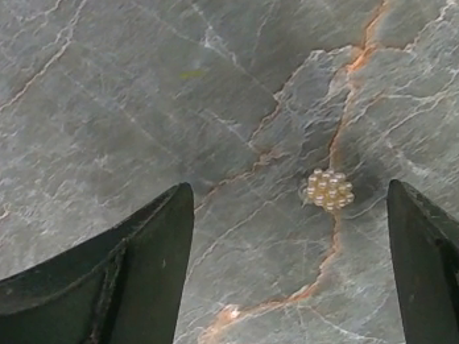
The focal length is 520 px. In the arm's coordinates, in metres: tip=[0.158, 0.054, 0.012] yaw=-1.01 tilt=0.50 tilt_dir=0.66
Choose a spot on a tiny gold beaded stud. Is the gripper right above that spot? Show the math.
Tiny gold beaded stud: at (327, 191)
Going straight down, the gripper lands at: (290, 183)
Offset right in the picture ~ 0.011 m
Offset up in the picture ~ 0.003 m
Picture right, in the arm's axes = (cos(yaw), sin(yaw)) = (cos(-1.01), sin(-1.01)) = (0.532, -0.847)
Picture up, in the arm's axes = (-sin(yaw), cos(yaw)) = (0.847, 0.532)
Move = offset right * picture right + offset up * picture up = 0.011 * (0.532, -0.847) + 0.003 * (0.847, 0.532) = (0.008, -0.008) m
Target = tip + move = (0.158, 0.054) + (0.008, -0.008) = (0.166, 0.046) m
Distance to move = sqrt(0.008**2 + (-0.008)**2) = 0.011 m
Lined up (within 0.02 m)? 0.011 < 0.02, so yes
